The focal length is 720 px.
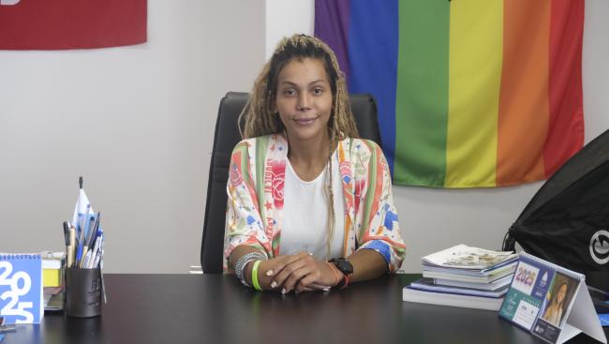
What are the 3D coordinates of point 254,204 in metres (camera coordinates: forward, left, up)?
(1.82, 0.13, -0.08)

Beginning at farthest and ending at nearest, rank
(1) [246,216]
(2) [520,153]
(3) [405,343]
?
1. (2) [520,153]
2. (1) [246,216]
3. (3) [405,343]

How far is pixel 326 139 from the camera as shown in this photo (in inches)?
76.4

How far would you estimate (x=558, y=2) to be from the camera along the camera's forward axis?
2928mm

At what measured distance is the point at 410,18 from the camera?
2.94m

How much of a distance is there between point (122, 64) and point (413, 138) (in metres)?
1.49

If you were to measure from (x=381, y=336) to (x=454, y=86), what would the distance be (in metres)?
2.02

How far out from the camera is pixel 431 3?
2.94m

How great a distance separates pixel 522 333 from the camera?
1.14m

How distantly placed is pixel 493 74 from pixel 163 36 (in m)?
1.58

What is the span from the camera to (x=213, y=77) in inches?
137

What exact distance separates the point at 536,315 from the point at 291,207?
32.3 inches

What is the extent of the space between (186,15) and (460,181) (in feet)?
5.05

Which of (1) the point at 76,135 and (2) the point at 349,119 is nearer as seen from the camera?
(2) the point at 349,119

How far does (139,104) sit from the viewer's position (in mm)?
3504

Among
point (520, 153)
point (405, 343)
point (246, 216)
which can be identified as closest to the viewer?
point (405, 343)

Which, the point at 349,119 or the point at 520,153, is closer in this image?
the point at 349,119

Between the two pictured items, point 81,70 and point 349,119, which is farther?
point 81,70

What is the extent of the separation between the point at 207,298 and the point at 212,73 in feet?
7.43

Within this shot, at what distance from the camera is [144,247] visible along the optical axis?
11.6 feet

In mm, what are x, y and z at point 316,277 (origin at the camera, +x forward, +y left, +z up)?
(1423, -23, -210)

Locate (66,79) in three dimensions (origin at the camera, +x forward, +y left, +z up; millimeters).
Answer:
(3500, 1164, 453)

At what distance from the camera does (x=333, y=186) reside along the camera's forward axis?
186cm
